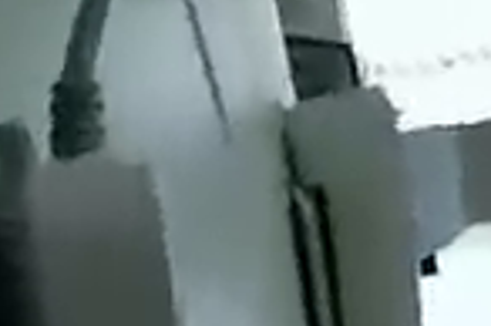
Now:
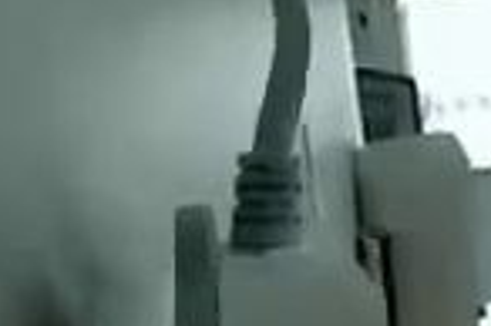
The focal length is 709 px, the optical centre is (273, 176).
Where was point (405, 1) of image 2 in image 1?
out of view
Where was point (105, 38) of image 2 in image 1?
out of view
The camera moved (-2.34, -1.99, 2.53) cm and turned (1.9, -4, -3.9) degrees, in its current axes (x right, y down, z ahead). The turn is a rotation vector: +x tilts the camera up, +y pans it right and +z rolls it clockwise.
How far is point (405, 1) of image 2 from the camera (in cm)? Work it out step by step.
In image 1: out of view, so can't triangulate
Depth ≈ 442.3 cm
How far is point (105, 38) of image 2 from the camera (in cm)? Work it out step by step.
In image 1: out of view, so can't triangulate
Depth ≈ 13.6 cm
